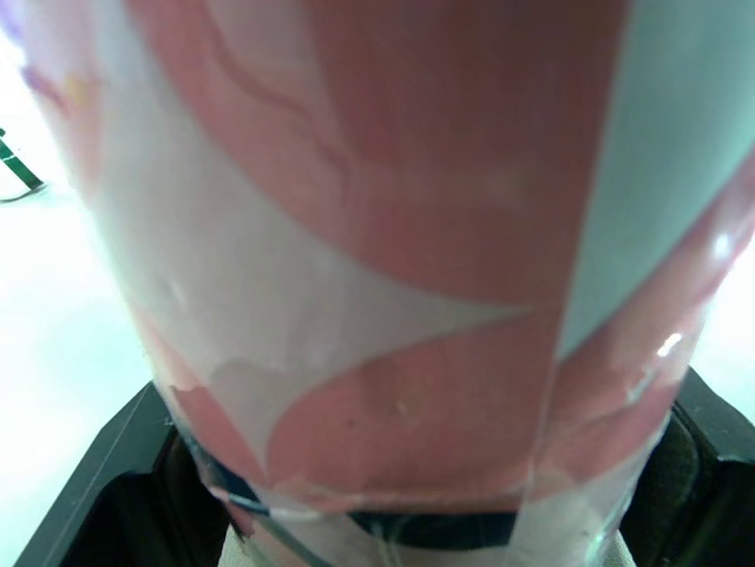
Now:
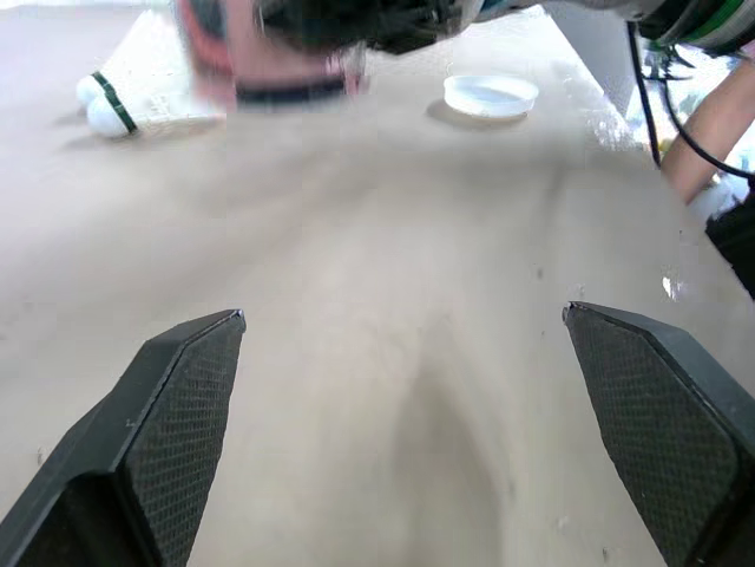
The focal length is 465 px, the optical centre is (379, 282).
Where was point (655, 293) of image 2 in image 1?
out of view
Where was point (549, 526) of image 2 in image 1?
out of view
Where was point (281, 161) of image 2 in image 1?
hidden
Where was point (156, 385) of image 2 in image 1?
on the gripper
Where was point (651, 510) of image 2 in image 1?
on the gripper
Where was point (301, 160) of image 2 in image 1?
hidden
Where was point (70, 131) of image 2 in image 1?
out of view
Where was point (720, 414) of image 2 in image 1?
on the gripper
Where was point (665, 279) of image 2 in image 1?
out of view
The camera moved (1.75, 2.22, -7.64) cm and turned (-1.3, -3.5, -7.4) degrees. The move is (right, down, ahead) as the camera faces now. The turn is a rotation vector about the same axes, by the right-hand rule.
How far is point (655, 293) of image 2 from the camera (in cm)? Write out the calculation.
Match in image 1: out of view, so can't triangulate
Depth by eye: about 17.3 cm
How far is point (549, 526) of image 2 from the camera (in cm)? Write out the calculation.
Match in image 1: out of view, so can't triangulate
Depth by eye: about 10.8 cm
